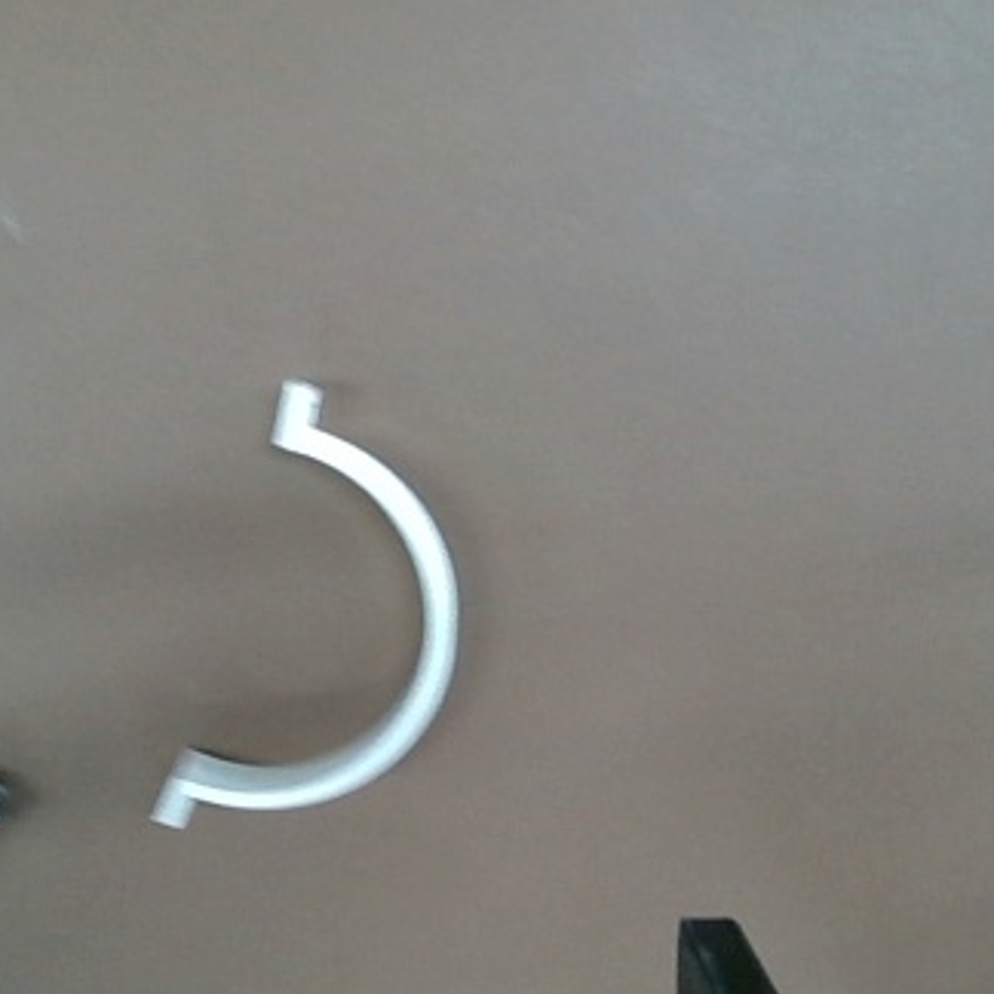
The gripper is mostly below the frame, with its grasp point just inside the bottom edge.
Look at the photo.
The along-axis distance from the fingertips to the white curved strip at (204, 780) works out to 328 millimeters.
In the left-right direction, the white curved strip at (204, 780) is displaced from the claw by 79 millimeters left.
